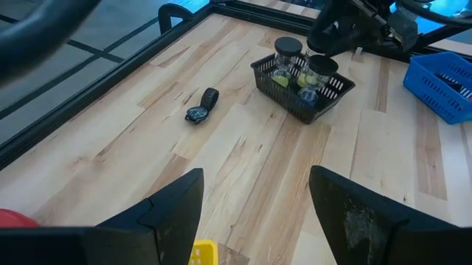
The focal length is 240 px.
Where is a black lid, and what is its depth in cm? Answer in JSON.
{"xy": [289, 46], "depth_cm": 39.3}
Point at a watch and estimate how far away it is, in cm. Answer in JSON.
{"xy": [197, 112], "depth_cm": 39.9}
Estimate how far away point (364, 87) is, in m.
0.494
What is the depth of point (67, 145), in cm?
36.2
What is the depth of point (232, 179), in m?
0.340
